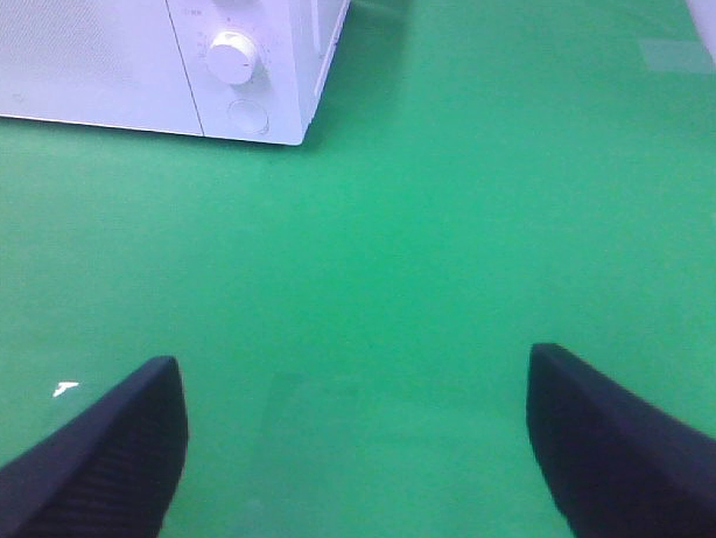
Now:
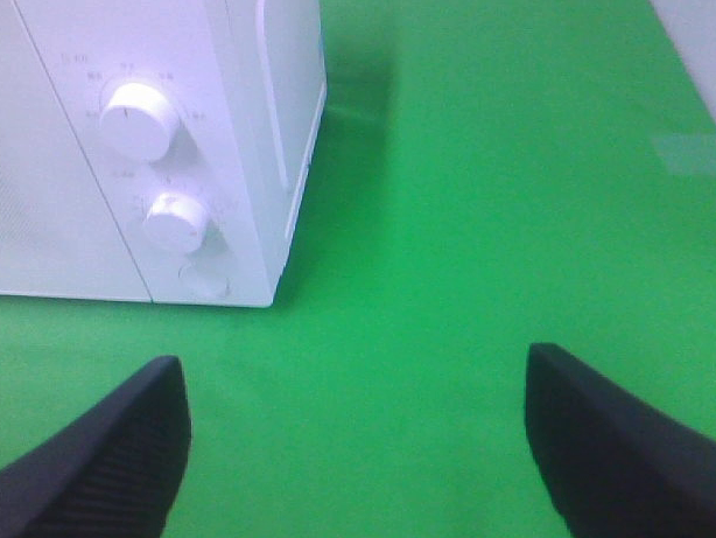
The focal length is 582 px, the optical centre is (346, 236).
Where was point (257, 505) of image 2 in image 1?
[286, 282]
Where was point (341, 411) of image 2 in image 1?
[353, 226]
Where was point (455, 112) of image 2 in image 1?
[467, 9]
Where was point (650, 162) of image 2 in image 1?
[634, 60]
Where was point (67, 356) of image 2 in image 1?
[134, 174]
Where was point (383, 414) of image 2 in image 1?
[386, 231]
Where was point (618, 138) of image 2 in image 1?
[610, 39]
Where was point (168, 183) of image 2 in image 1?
[228, 22]
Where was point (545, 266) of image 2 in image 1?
[530, 135]
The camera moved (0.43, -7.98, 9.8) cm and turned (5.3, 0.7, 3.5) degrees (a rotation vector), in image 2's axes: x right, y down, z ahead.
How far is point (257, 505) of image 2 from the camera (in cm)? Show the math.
Match in image 1: (286, 282)
Lens distortion: small
Without the rotation = (286, 282) rotated by (-5.3, -0.7, -3.5) degrees = (283, 341)
Disparity in y = 341 - 505 = -164 px
Pixels from centre = 341 - 236 = 105 px
Depth = (focal length * move down - pixels from centre * move ahead) / disparity = (582 * (-7.98) - 105 * 9.8) / (-164) = (-4644.36 - 1029) / (-164) = -5673.36 / (-164) = 34.6 cm
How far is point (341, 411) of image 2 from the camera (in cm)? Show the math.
Match in image 1: (353, 226)
Lens distortion: small
Without the rotation = (353, 226) rotated by (-5.3, -0.7, -3.5) degrees = (347, 280)
Disparity in y = 280 - 411 = -131 px
Pixels from centre = 280 - 236 = 44 px
Depth = (focal length * move down - pixels from centre * move ahead) / disparity = (582 * (-7.98) - 44 * 9.8) / (-131) = (-4644.36 - 431.2) / (-131) = -5075.56 / (-131) = 38.7 cm
